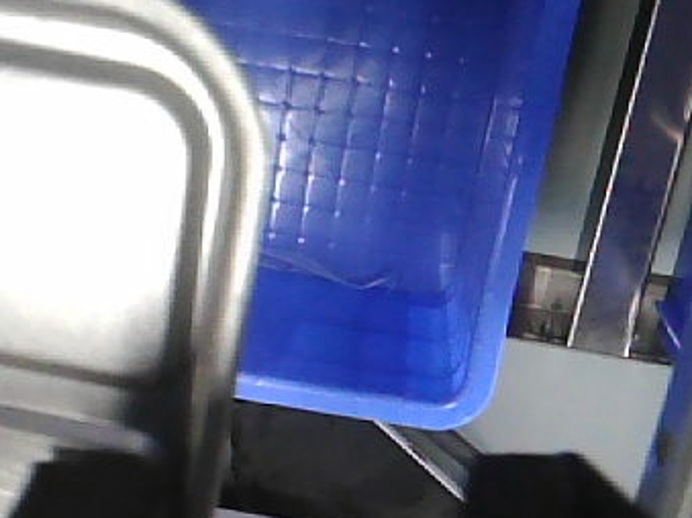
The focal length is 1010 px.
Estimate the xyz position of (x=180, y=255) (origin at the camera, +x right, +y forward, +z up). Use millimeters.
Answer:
(-21, 125, 0)

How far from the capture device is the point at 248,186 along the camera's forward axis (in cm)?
12.2

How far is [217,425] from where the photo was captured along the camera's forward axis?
5.00 inches

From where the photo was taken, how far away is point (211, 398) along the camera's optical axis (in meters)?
0.126

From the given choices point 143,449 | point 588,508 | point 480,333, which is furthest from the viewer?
point 480,333

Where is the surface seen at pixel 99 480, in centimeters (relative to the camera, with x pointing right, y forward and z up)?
(-2.5, 10.0, -2.2)

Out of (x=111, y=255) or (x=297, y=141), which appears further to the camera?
(x=297, y=141)

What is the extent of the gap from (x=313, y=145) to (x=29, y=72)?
1.724 feet

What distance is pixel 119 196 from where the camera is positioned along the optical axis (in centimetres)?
12.3

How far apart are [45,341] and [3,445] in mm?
16

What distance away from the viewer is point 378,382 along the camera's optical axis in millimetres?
646

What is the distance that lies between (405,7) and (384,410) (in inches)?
9.75

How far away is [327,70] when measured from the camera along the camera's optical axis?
0.630 metres

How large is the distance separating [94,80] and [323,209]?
534mm

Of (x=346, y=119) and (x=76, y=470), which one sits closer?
(x=76, y=470)

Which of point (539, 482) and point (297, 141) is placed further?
point (297, 141)

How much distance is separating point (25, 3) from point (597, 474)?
8.3cm

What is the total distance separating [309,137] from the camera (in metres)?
0.642

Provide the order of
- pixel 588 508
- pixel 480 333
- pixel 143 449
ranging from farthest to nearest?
pixel 480 333 > pixel 143 449 > pixel 588 508

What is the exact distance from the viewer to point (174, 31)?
117 mm

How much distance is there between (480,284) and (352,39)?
0.176 meters

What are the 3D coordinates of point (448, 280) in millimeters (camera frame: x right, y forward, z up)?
(66, 660, -14)

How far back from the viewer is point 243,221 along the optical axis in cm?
12.3
